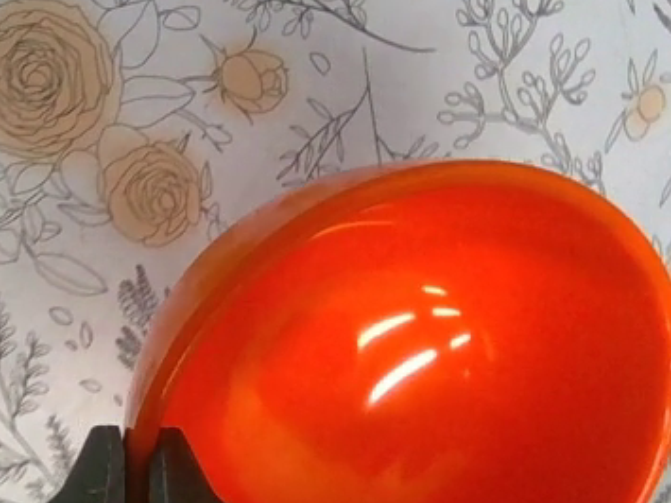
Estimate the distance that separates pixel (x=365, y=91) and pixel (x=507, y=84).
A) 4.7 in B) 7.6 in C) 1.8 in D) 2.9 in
C) 1.8 in
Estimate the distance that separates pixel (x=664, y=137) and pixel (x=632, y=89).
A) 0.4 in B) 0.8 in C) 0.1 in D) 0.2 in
B) 0.8 in
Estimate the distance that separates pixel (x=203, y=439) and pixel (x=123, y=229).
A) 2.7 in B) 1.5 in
A) 2.7 in
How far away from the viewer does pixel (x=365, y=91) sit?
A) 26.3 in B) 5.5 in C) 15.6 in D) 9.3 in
D) 9.3 in
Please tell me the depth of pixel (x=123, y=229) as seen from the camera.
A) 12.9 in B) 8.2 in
B) 8.2 in
